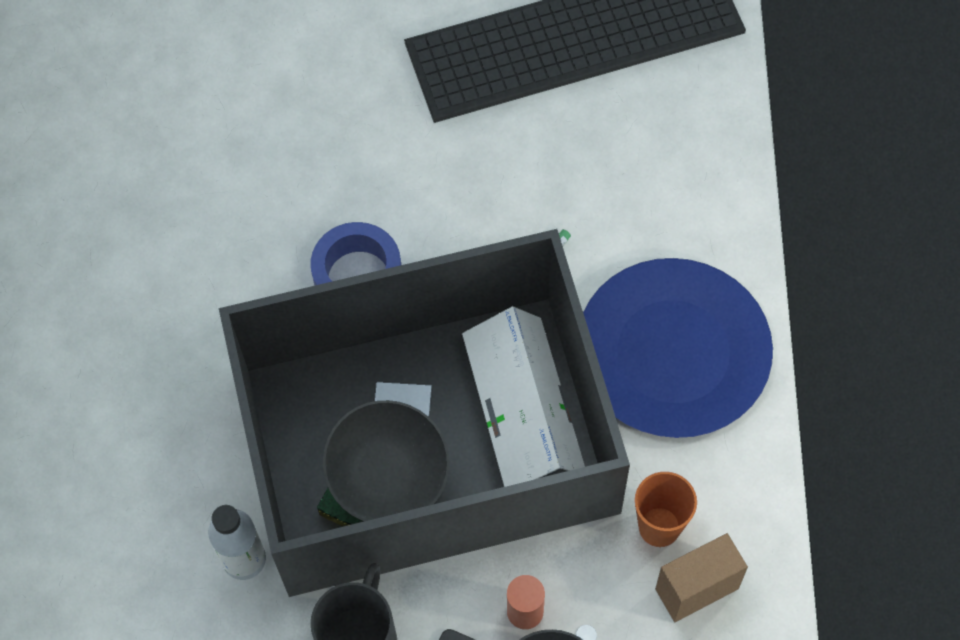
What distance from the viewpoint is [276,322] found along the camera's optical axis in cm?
209.0

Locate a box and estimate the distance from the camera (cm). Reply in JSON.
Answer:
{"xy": [522, 397], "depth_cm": 208.2}

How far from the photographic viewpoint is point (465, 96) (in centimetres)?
233.2

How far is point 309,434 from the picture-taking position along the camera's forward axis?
2.155m

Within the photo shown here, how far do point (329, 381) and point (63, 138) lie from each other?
0.498 metres

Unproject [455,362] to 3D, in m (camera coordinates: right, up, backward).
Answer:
(-0.030, -0.052, -2.191)

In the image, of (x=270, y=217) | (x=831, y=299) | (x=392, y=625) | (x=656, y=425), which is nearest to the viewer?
(x=392, y=625)

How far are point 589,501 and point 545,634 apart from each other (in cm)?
15.7

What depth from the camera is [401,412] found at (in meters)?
2.092

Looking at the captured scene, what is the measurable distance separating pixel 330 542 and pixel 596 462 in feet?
1.204

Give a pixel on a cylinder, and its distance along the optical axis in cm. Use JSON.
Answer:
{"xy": [525, 602], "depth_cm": 199.1}

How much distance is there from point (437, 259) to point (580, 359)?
7.92 inches

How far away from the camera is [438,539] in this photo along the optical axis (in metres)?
2.022

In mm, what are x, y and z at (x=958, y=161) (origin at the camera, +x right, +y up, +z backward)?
(799, 265, -2994)

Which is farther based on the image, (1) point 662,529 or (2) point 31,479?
(2) point 31,479

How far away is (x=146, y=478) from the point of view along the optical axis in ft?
7.015

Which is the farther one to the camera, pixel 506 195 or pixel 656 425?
pixel 506 195

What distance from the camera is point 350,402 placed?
7.124 ft

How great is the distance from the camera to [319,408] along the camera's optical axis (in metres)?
2.169
